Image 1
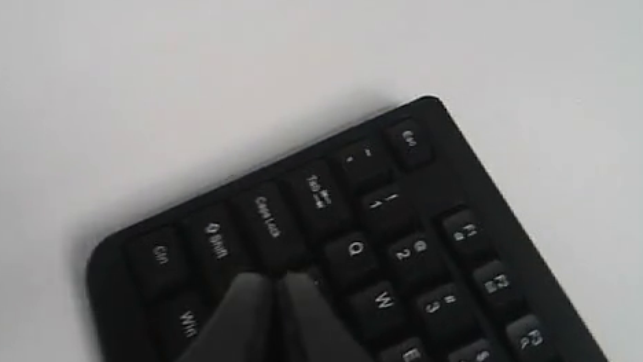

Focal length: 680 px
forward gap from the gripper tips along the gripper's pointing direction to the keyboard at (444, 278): 3.6 in.
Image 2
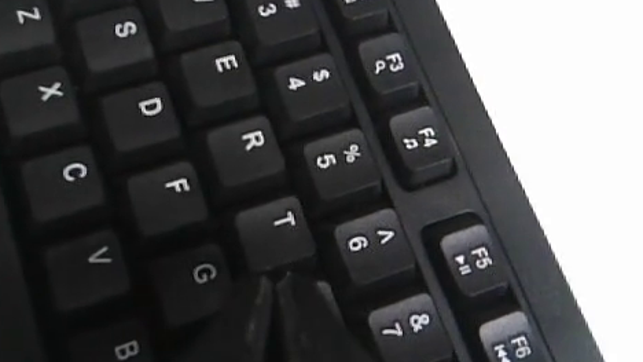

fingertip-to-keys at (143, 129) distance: 2.2 in.
